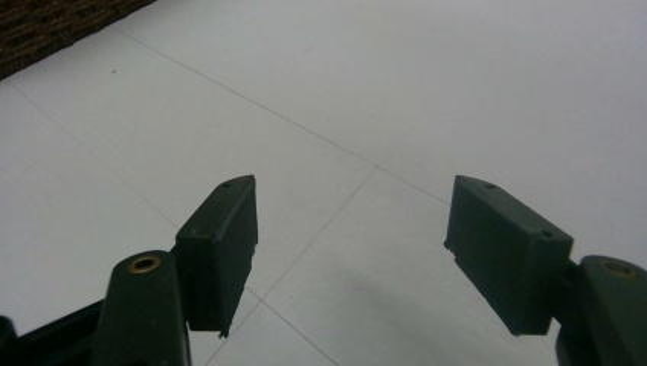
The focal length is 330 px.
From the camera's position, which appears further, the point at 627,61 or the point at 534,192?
the point at 627,61

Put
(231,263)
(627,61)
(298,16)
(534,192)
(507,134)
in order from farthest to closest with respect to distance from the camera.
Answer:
(298,16) → (627,61) → (507,134) → (534,192) → (231,263)

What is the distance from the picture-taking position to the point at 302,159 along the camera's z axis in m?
0.19

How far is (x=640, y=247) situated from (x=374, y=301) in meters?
0.12

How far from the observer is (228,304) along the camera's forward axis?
0.07m

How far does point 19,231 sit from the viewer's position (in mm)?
174

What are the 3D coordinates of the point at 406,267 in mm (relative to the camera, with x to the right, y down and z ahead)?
(38, 38, 148)

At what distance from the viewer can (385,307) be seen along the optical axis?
0.455ft

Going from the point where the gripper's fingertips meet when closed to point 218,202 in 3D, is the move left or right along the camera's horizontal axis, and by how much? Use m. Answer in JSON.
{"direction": "left", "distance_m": 0.035}

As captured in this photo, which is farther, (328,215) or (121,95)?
(121,95)

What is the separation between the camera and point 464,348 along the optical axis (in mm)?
127

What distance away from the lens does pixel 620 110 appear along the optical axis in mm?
196

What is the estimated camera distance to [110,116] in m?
0.22

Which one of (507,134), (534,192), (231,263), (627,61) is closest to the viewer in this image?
(231,263)

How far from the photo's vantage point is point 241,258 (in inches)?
3.32

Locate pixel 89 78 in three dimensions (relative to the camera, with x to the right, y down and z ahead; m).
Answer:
(-0.179, -0.080, 0.252)

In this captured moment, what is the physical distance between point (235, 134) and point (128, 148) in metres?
0.07

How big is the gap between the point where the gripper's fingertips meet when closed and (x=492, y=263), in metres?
0.05

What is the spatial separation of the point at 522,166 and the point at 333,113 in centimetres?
11.2

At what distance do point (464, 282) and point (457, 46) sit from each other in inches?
7.17

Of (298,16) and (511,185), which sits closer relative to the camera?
(511,185)

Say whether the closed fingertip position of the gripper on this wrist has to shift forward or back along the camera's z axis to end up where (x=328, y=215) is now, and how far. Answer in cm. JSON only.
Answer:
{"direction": "forward", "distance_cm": 5.5}

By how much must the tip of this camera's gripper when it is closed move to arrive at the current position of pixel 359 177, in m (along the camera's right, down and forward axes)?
(0.011, -0.009, 0.068)

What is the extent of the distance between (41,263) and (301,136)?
14.8 cm

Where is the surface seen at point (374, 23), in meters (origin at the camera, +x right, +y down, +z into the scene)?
(0.043, -0.131, 0.273)

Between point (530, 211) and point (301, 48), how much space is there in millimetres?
222

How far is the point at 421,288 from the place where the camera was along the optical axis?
142 mm
